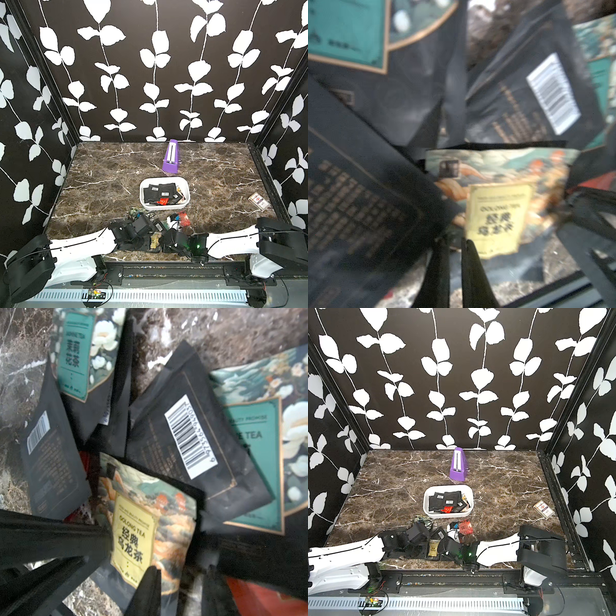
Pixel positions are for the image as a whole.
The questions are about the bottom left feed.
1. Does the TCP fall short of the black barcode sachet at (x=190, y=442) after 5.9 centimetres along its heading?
no
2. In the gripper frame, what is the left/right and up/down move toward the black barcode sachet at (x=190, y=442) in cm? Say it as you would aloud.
right one centimetre, then up five centimetres
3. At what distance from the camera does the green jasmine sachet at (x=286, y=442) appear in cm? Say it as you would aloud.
eight centimetres
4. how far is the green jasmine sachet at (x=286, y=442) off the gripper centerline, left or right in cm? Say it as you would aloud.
right four centimetres
